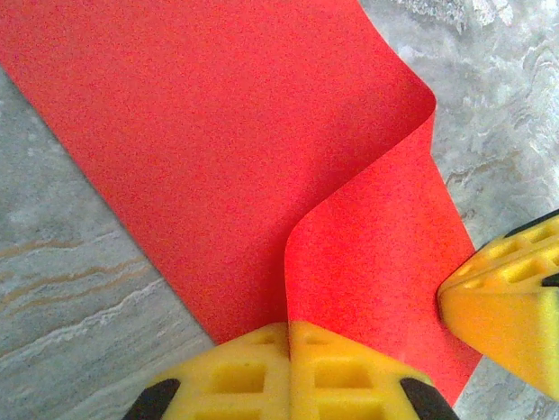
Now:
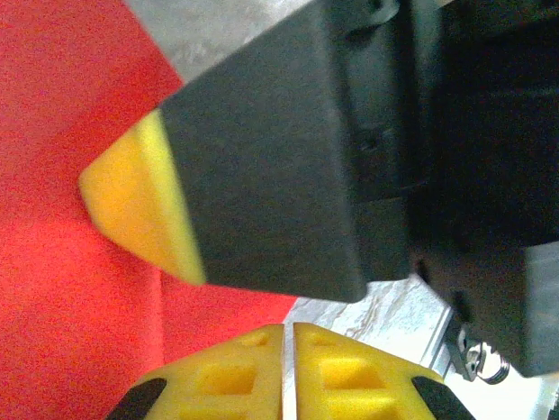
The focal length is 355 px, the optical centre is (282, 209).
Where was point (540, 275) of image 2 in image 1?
out of view
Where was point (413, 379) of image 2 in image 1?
on the gripper
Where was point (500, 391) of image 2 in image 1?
out of view
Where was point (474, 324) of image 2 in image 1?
moved
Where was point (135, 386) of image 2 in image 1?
on the gripper
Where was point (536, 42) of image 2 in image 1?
out of view
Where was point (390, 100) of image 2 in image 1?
out of view
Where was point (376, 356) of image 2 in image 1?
on the gripper
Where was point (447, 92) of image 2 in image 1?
out of view
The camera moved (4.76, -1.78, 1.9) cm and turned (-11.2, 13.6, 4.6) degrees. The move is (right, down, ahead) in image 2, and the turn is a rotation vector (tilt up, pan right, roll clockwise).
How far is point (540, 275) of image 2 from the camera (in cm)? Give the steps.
Match in image 1: out of view, so can't triangulate
Estimated depth ~ 5.0 cm
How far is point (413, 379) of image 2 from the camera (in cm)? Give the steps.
Match in image 1: it moves with the camera, so can't triangulate
Estimated depth ~ 6.2 cm
